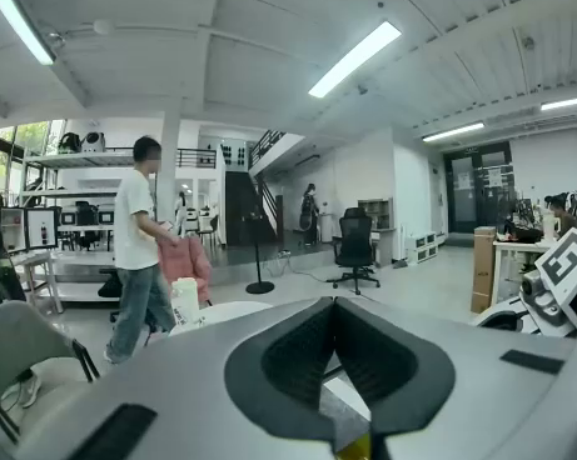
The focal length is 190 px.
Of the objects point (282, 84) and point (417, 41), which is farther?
point (282, 84)

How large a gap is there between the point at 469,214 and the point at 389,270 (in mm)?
3161

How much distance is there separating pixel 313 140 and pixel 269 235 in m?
2.932

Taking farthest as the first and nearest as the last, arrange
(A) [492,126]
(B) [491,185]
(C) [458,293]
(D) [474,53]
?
1. (B) [491,185]
2. (A) [492,126]
3. (C) [458,293]
4. (D) [474,53]

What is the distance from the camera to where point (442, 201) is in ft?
12.927

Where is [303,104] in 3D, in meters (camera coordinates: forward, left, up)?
(2.654, -0.169, 2.015)

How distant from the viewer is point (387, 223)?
3.337 m

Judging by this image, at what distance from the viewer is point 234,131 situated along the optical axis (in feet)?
23.433

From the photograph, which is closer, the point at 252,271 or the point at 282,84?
the point at 282,84

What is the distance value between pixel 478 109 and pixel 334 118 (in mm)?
2656

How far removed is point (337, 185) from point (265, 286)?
2.932m

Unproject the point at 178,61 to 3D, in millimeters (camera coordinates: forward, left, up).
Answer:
(1644, 1416, 1871)

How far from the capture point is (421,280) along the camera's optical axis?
240.4 cm

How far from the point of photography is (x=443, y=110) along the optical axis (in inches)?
85.64

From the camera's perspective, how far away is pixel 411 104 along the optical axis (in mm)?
2238

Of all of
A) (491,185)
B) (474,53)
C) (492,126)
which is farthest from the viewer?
(491,185)

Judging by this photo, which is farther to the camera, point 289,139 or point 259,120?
point 289,139

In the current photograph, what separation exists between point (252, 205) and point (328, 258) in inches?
73.81

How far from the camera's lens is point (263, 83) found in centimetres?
214.2

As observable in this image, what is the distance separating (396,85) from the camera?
1860 millimetres

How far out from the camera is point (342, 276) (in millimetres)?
2892

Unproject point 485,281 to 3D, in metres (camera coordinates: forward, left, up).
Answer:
(1.198, -1.798, -0.581)

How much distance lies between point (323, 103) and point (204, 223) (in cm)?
527.9
